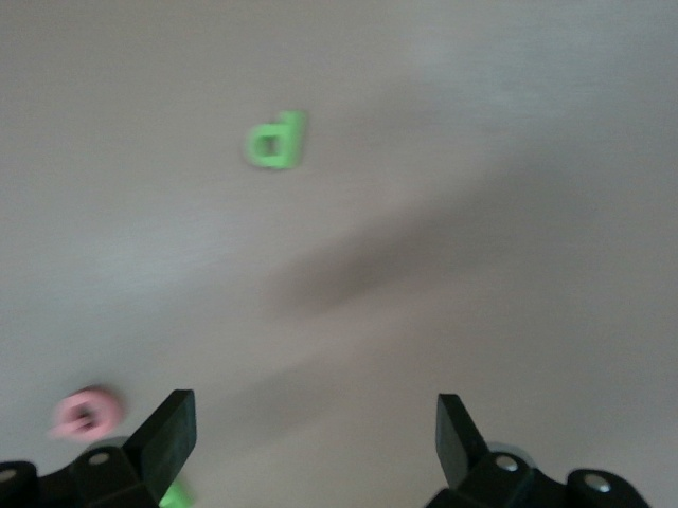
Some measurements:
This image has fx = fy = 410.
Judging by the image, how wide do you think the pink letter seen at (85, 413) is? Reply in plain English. The pink letter seen at (85, 413): about 0.044 m.
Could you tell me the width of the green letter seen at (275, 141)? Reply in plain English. My estimate is 0.032 m.
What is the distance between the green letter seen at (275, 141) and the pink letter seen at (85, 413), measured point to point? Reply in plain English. ~0.214 m
